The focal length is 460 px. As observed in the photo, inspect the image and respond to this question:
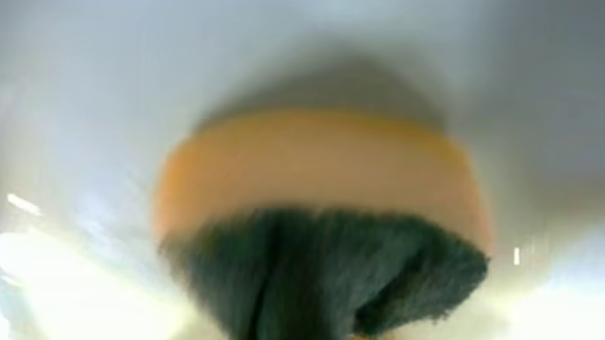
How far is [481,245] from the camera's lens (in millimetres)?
103

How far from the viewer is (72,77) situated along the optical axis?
76mm

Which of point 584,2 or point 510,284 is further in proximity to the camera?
point 510,284

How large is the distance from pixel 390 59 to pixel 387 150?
17 millimetres

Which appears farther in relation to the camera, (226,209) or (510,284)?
(510,284)

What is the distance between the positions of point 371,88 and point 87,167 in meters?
0.05

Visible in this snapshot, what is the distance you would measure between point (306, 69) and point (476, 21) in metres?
0.03

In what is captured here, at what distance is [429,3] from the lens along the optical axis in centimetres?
8.0

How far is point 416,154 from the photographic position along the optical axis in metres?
0.09

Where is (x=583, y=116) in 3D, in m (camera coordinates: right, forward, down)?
(0.059, 0.096, -0.011)

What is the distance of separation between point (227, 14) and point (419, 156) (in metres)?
0.04

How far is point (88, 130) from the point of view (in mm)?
80

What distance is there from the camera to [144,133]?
82 millimetres

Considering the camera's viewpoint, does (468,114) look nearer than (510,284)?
Yes

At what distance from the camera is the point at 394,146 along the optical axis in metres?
0.09

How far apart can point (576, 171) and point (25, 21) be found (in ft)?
0.36

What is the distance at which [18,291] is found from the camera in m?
0.09

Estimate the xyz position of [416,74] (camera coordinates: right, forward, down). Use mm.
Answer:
(21, 85, -17)

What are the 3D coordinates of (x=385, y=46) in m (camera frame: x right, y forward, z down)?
(0.015, 0.081, -0.022)

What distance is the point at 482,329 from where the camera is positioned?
11.7cm

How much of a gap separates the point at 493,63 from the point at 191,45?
5.6cm
